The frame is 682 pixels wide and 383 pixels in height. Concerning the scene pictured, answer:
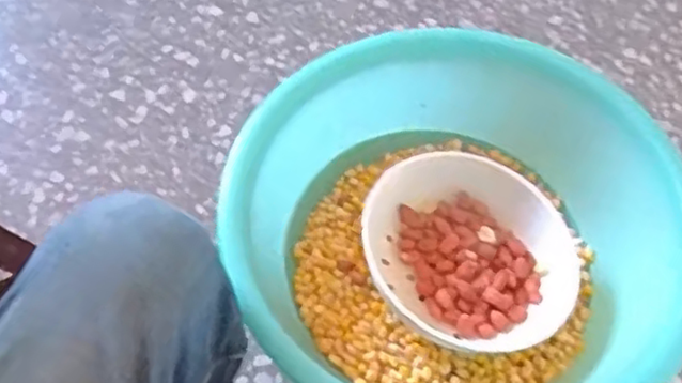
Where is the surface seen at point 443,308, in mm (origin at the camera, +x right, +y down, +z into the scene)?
(75, 87, 538)

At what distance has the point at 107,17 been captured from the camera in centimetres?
101.0

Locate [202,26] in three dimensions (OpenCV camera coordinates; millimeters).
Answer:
(-193, -230, 1013)

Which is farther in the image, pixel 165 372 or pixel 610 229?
pixel 610 229

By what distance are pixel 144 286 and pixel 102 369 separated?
0.045 metres

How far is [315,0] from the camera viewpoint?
1079 mm

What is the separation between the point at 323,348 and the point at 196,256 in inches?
6.77

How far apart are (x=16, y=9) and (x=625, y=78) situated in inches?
33.92

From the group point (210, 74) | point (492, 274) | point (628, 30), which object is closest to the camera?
point (492, 274)

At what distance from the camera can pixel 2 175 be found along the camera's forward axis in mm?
887

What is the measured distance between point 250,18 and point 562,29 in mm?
465

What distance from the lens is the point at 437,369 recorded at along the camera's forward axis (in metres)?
0.524

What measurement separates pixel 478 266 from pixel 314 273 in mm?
127

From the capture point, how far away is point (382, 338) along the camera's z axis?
53.9 centimetres

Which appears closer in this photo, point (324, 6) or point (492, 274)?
point (492, 274)

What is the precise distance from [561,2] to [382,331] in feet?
2.498

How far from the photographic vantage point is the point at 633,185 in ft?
1.810

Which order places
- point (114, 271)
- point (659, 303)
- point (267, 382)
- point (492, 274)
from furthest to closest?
point (267, 382) → point (492, 274) → point (659, 303) → point (114, 271)

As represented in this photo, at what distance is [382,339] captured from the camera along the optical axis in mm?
539

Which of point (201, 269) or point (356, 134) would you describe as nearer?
point (201, 269)

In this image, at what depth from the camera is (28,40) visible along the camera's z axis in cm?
97.7

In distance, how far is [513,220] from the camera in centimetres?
58.6

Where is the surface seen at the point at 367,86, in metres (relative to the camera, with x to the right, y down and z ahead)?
(0.022, -0.088, 0.610)
